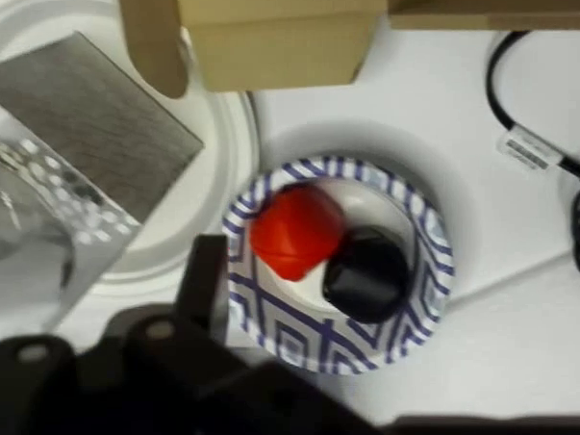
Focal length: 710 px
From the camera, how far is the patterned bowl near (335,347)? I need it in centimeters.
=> 47.1 cm
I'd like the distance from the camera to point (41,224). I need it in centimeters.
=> 34.0 cm
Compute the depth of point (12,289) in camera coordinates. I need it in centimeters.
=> 33.4 cm
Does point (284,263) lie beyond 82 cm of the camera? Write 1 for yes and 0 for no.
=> 0
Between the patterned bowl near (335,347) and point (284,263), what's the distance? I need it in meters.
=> 0.084 m
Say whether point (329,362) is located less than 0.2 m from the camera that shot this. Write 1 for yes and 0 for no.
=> 0
